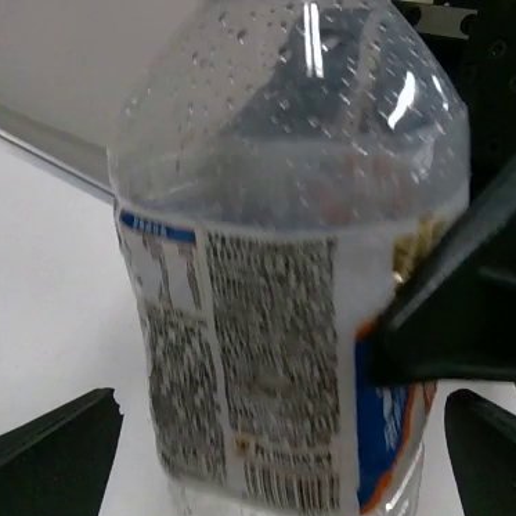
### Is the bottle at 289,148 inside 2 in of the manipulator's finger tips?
No

